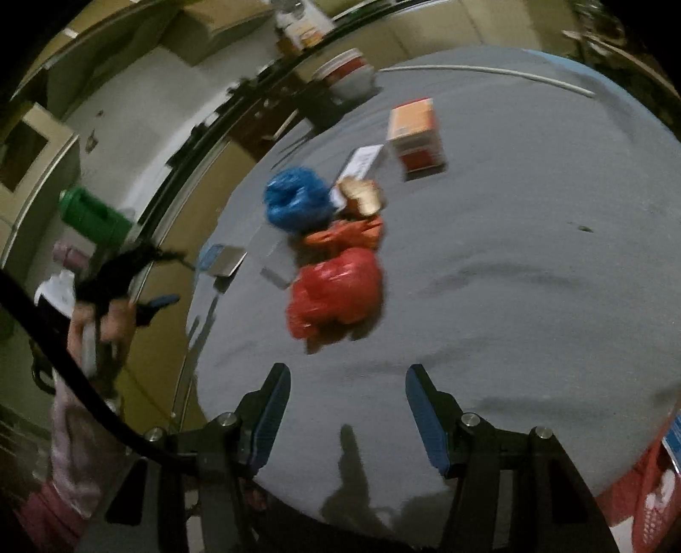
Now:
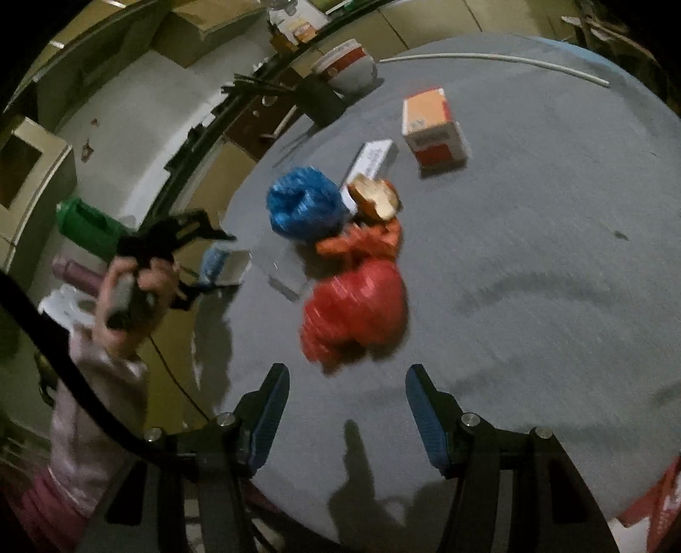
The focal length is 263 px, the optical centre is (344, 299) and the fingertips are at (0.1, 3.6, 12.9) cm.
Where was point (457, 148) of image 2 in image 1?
[438, 154]
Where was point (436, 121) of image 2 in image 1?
[419, 128]
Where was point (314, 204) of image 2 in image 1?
[306, 200]
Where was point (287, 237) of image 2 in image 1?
[280, 228]
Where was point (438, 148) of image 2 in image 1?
[420, 153]
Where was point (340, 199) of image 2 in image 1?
[330, 196]
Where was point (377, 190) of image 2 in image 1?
[364, 190]
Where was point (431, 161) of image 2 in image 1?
[415, 165]
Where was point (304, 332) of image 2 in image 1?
[290, 313]
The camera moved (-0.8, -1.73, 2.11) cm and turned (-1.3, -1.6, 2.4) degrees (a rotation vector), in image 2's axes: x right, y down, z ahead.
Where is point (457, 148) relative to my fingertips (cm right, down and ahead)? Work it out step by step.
In image 1: (438, 154)
Lens distortion: too large to triangulate
Depth ~ 18.7 cm
Right of the camera ~ 9.9 cm
Down from the camera ~ -13.3 cm
Offset = (right, down, depth) - fingertips = (9.9, -13.3, 18.7) - (0.1, 3.6, 12.9) = (9.8, -16.9, 5.8) cm
If I closed now, would that point be between the fingertips? no
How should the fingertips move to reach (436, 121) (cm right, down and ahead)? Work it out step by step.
In image 1: (419, 128)
Lens distortion: too large to triangulate
Depth ~ 17.2 cm
Right of the camera ~ 7.6 cm
Down from the camera ~ -14.9 cm
Offset = (right, down, depth) - fingertips = (7.6, -14.9, 17.2) - (0.1, 3.6, 12.9) = (7.5, -18.5, 4.3) cm
If I closed now, would that point be between the fingertips? no
